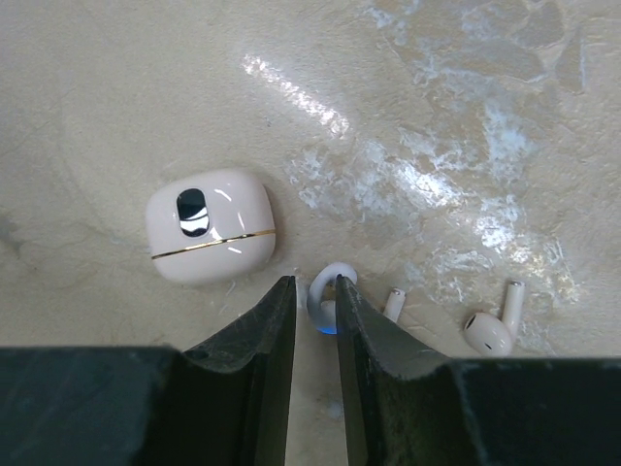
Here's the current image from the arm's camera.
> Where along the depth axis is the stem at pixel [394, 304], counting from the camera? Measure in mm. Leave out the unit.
158
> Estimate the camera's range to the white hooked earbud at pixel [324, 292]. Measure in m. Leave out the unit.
0.163
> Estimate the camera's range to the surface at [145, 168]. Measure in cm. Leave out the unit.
17.6
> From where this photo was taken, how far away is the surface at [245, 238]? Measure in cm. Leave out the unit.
14.6
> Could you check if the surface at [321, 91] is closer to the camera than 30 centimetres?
Yes.
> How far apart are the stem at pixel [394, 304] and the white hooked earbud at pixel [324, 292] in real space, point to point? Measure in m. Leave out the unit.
0.029
